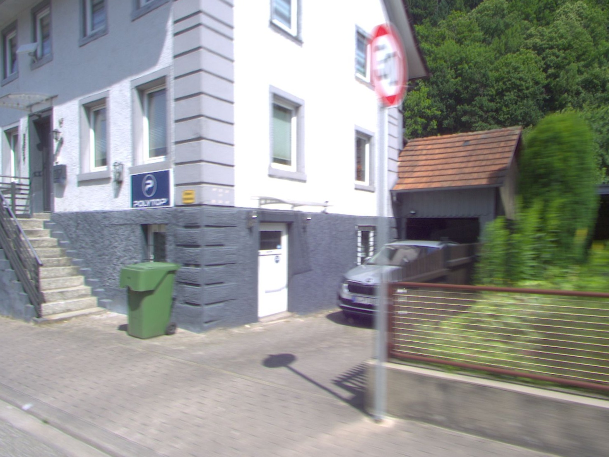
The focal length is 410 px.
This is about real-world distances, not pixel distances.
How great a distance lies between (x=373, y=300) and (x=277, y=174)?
293 cm

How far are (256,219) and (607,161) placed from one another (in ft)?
71.9

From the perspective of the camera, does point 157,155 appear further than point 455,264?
Yes

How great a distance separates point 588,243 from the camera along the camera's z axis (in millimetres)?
4441

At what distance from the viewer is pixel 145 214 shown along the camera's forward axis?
24.0ft

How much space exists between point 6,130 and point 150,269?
27.4 ft

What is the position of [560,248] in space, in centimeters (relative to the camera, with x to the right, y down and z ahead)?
(282, 21, 439)

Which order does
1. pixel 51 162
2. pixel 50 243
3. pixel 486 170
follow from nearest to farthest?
1. pixel 50 243
2. pixel 51 162
3. pixel 486 170

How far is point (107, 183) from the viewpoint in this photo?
8191 millimetres

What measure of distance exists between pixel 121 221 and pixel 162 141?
1644mm

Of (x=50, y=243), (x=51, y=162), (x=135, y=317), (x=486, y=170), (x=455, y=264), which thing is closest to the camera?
(x=455, y=264)

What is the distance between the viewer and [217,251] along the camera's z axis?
662 centimetres

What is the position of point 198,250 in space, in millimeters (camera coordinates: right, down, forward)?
(-1671, 332, 6457)

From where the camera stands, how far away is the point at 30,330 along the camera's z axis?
6.65 meters

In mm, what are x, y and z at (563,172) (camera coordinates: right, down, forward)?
(2829, -592, 4372)

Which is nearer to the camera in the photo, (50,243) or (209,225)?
(209,225)

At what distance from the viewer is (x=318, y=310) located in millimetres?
8984

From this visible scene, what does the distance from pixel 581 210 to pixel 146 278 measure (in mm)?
5561

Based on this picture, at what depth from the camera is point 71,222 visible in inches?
351

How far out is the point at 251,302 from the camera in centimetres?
728

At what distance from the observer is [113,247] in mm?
7976

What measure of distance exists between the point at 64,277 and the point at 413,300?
734cm
